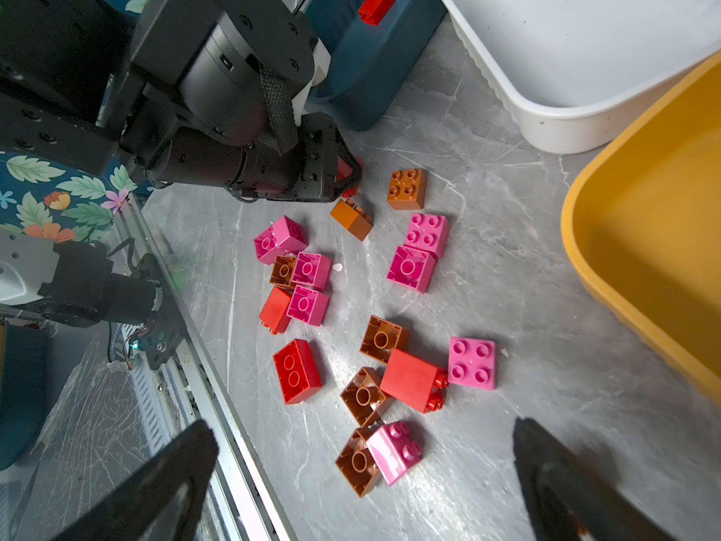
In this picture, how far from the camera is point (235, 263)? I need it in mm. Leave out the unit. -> 413
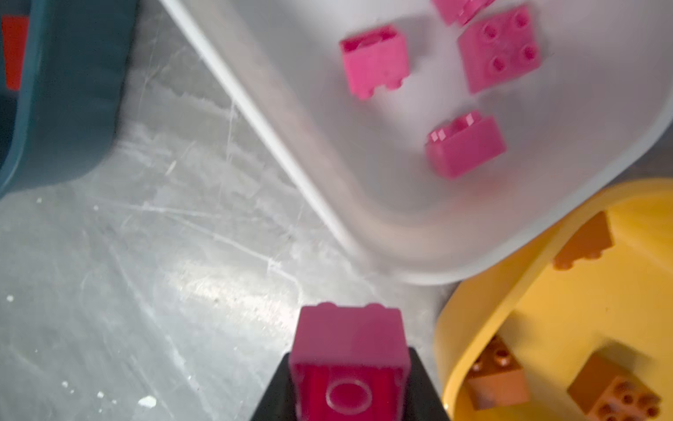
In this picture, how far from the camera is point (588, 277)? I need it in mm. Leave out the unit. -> 191
